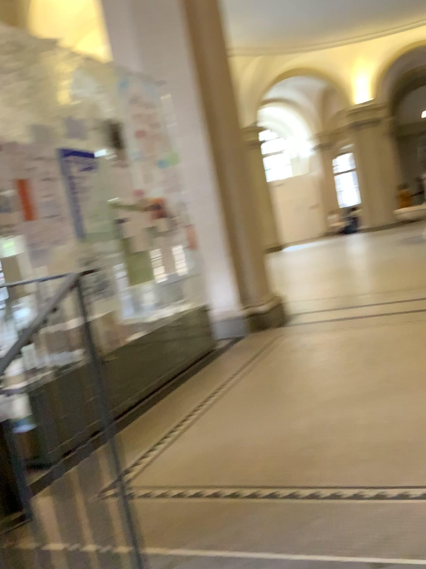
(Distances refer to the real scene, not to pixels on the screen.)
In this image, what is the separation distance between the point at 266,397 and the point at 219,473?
3.25 feet

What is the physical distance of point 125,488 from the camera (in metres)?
2.19

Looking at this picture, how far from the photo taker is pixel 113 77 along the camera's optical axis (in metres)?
4.16

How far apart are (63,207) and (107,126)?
91cm

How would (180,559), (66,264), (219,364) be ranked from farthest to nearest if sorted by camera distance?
(219,364)
(66,264)
(180,559)

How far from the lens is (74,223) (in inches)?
137

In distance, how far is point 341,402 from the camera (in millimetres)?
3012

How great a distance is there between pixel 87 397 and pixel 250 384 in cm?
108

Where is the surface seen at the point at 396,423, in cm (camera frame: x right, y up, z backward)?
(86, -65, -258)

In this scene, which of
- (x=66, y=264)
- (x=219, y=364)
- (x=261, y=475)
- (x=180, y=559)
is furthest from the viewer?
(x=219, y=364)

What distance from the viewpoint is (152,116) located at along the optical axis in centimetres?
470

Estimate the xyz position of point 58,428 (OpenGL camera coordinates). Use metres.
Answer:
(-0.84, -0.78, -3.02)

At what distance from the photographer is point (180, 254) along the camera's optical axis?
16.2 ft

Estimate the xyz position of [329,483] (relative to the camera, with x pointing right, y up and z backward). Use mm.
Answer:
(448, -767, -2138)

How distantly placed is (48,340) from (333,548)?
2.20m

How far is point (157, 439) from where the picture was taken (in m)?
3.00

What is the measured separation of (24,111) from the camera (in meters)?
3.18

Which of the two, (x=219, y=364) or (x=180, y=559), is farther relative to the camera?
(x=219, y=364)

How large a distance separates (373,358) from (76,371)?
6.33ft

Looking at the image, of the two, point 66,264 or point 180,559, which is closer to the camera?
point 180,559

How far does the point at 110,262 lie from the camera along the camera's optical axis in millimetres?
3807

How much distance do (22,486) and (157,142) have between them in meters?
3.42

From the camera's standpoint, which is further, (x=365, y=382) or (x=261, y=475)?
(x=365, y=382)
